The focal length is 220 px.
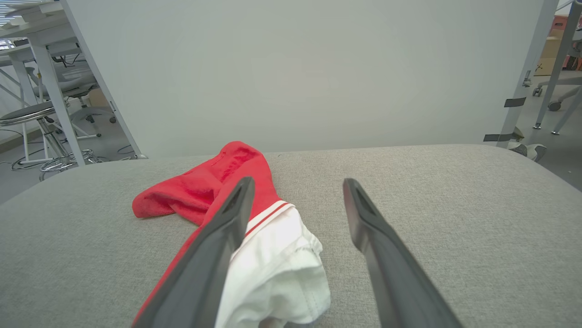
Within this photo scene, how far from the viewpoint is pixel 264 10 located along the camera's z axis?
0.525m

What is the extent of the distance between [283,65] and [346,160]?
1.073 feet

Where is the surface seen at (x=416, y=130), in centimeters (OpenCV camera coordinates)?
(34.3, -9.0, 60.4)

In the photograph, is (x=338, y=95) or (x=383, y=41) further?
(x=338, y=95)

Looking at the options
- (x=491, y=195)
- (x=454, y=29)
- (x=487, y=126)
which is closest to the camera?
(x=491, y=195)

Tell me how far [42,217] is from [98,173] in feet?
0.484

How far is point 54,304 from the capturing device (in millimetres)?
221

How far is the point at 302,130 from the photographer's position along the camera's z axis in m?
0.671

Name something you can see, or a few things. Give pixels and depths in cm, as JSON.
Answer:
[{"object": "garment", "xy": [273, 269], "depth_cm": 15.0}]

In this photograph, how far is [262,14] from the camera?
1.741 ft

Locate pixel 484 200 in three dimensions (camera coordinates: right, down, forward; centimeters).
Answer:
(25.0, 4.8, 28.1)

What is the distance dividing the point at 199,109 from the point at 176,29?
0.221 metres

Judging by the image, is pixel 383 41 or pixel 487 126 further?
pixel 487 126

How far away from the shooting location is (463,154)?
393 mm

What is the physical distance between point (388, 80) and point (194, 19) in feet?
1.711

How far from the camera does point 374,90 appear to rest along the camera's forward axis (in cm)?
57.3

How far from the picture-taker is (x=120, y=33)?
61.9cm

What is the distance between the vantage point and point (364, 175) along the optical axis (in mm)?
353
